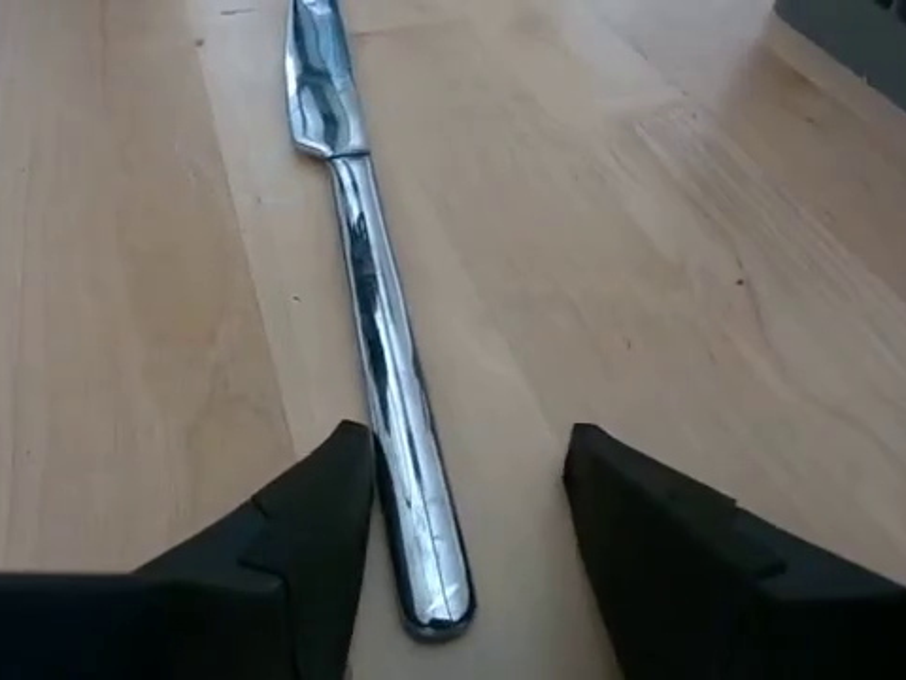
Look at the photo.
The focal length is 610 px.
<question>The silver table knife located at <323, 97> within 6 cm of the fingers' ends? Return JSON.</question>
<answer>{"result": false}</answer>
